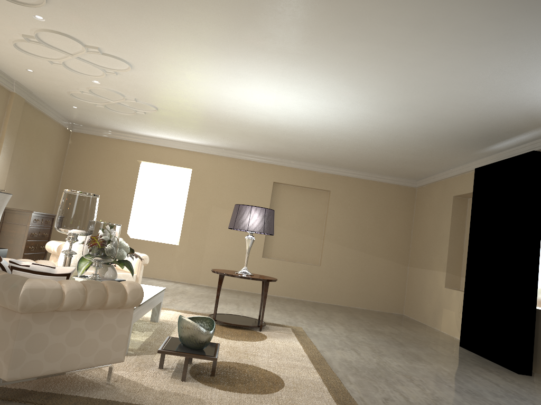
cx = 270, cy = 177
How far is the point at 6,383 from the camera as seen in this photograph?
1915mm

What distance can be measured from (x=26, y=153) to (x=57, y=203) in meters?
1.52

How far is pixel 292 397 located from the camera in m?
2.61

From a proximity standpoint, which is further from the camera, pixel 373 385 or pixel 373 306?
pixel 373 306

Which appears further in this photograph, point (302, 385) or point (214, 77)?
point (214, 77)

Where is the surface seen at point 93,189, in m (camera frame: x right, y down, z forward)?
(-3.04, 0.21, 8.01)

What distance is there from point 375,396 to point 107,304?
1.79 metres

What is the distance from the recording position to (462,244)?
22.3 feet

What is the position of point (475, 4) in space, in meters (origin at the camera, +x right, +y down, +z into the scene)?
(1.18, -1.00, 2.70)

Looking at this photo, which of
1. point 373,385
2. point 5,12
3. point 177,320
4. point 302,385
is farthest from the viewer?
point 177,320

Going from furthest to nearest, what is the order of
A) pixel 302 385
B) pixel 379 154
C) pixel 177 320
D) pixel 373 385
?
pixel 379 154
pixel 177 320
pixel 373 385
pixel 302 385

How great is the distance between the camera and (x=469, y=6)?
273cm

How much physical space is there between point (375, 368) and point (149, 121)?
481 centimetres

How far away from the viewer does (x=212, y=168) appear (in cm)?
820

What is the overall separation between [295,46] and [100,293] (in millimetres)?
2364

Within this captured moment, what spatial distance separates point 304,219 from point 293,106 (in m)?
3.56

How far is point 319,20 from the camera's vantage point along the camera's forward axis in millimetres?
3158

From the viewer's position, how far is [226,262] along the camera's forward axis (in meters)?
8.00

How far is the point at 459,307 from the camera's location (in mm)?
6184

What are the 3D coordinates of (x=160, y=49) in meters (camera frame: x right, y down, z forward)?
(-0.97, -1.12, 4.11)

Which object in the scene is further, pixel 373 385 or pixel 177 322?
pixel 177 322

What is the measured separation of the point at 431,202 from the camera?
7659 mm

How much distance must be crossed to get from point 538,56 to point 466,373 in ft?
8.71
